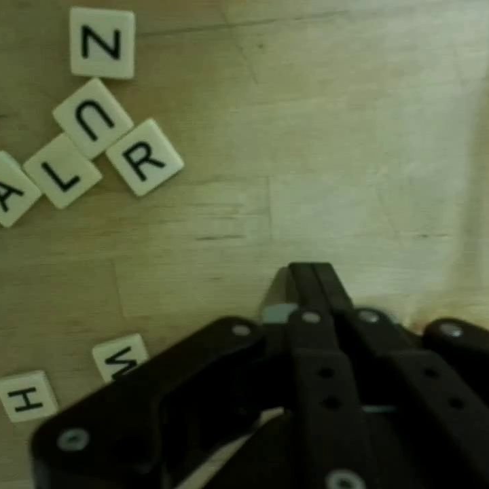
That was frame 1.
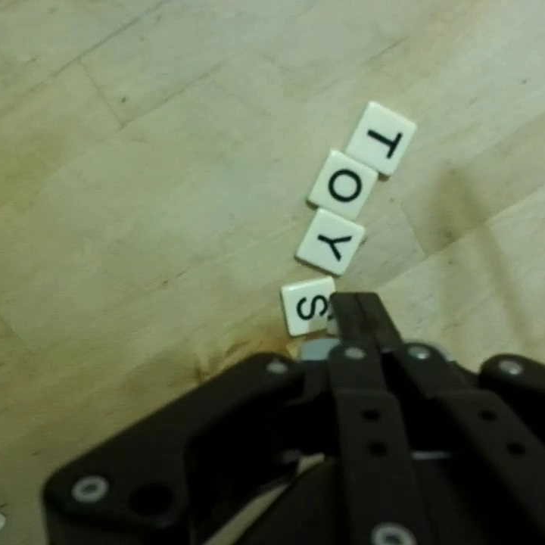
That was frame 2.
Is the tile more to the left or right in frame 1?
Left.
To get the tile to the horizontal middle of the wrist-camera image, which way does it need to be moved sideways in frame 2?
Left.
